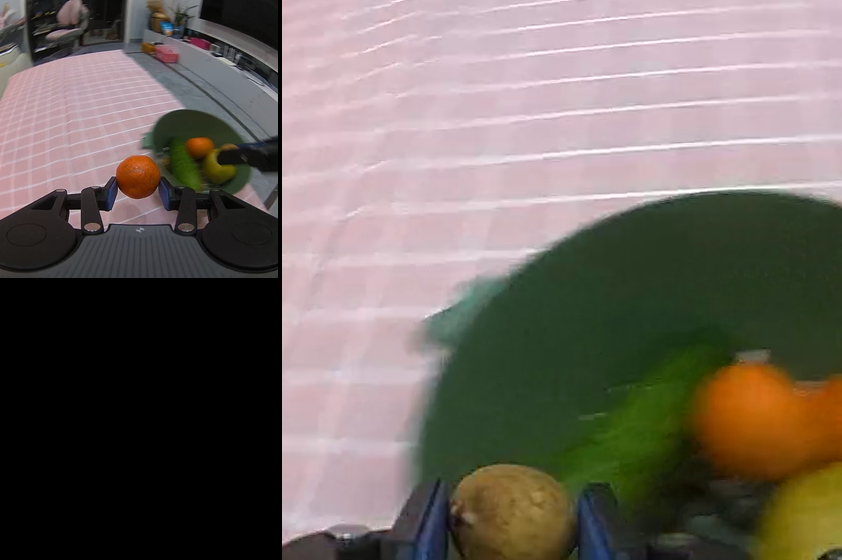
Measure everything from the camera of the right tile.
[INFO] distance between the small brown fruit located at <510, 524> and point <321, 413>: 25 cm.
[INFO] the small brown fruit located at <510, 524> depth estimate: 13 cm.
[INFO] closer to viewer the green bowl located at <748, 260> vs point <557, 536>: Point <557, 536>.
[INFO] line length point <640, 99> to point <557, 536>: 37 cm.
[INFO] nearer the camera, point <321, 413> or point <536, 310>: Point <536, 310>.
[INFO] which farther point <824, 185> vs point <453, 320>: Point <824, 185>.
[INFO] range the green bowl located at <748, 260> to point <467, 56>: 32 cm.
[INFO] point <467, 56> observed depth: 55 cm.
